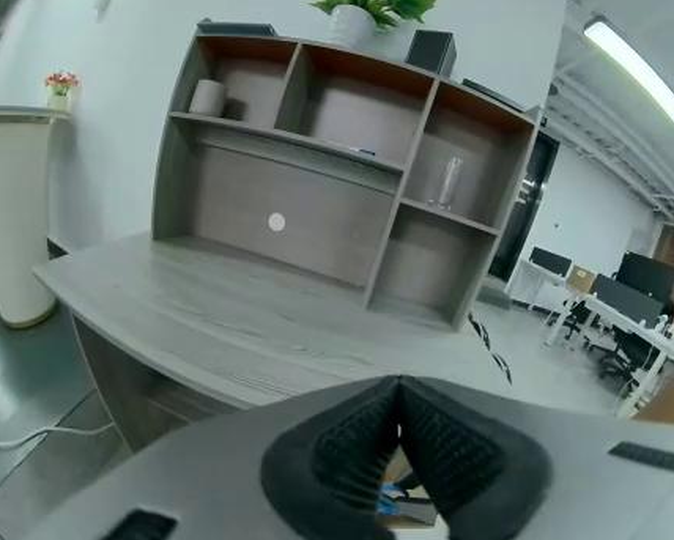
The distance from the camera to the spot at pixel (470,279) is 544mm.
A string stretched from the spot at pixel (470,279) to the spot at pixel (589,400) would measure 2170mm.
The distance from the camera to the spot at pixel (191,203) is 694mm.
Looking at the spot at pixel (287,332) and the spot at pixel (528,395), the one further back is the spot at pixel (528,395).
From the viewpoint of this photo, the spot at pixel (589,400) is 1159mm away.
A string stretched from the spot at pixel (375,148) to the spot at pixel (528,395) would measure 1933mm.
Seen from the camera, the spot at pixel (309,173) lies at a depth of 617mm.
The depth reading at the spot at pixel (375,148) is 565mm.
